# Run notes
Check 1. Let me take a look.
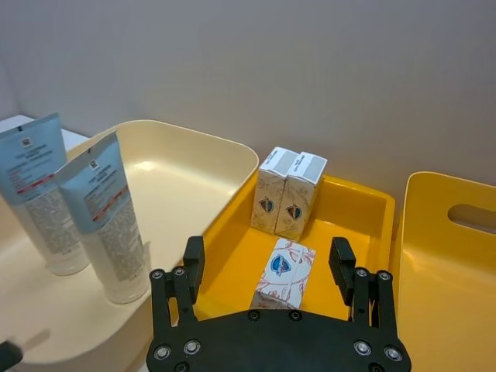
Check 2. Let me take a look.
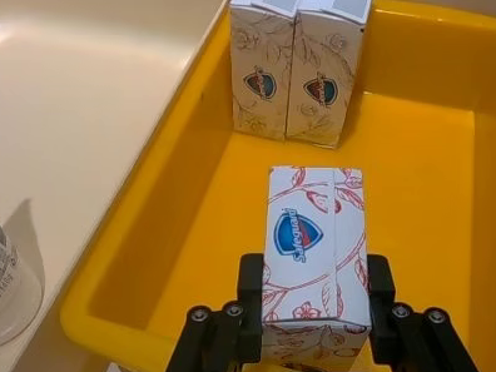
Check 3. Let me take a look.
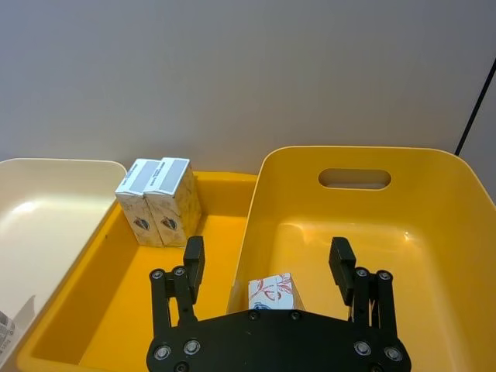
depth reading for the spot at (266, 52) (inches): 11
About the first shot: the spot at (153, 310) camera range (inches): 5
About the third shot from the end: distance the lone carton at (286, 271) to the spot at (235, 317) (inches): 5
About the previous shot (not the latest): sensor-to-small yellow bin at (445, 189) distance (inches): 12
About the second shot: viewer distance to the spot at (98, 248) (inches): 8
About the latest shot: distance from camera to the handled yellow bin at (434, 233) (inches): 14
